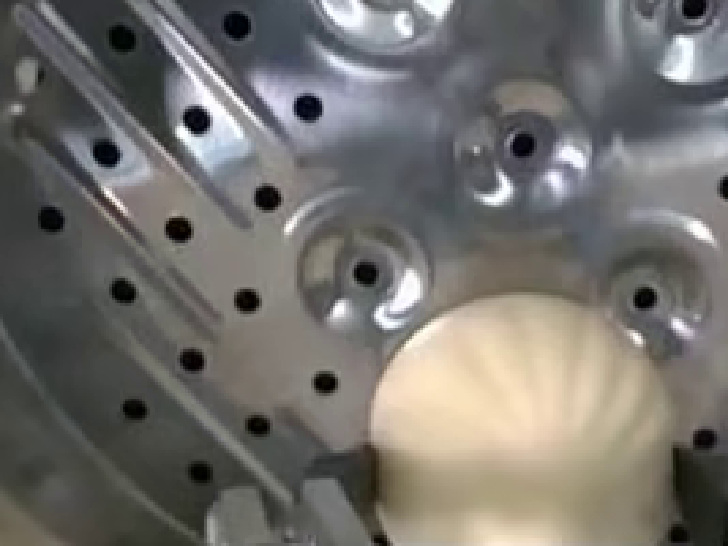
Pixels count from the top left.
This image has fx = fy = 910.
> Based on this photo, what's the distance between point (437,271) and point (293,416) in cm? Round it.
6 cm.
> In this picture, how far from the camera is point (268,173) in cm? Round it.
23 cm.
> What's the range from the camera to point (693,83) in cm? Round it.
20 cm.
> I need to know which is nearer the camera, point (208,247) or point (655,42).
Point (655,42).
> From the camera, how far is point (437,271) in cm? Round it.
23 cm.
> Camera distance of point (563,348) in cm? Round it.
23 cm.
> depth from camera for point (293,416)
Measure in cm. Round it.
25 cm.
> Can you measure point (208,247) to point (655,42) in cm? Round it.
12 cm.
